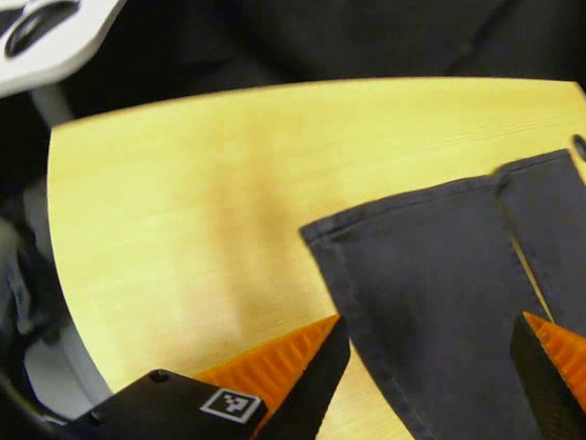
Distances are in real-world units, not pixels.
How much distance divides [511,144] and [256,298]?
0.296m

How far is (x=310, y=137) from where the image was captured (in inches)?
10.08

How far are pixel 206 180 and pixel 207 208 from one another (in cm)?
2.3

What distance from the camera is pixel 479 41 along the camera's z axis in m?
0.542

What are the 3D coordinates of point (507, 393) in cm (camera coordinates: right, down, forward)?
(15.1, 16.8, 20.0)

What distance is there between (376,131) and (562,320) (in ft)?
0.860

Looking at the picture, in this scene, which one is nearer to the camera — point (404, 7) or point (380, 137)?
point (380, 137)

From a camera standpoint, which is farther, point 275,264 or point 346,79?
point 346,79

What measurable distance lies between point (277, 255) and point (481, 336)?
0.168m

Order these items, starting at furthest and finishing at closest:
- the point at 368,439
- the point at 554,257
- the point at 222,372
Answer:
the point at 554,257, the point at 368,439, the point at 222,372

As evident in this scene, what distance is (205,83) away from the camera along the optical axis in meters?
0.871

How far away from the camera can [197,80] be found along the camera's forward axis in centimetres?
85.6

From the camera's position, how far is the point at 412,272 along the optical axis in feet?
0.763

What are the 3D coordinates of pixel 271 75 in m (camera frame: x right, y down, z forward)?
(-0.087, -0.426, 0.841)

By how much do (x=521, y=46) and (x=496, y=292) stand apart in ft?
1.980

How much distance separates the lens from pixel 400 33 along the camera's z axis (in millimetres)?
591

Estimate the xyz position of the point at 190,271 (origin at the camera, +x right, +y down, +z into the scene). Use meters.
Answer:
(-0.070, 0.037, 0.214)

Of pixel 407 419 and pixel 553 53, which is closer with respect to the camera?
pixel 407 419

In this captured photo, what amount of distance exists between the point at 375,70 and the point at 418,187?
0.597 meters

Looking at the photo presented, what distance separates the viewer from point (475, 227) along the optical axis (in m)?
0.248

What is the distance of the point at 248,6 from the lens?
0.620m

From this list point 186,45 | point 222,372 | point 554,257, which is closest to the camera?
point 222,372

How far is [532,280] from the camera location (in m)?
0.239
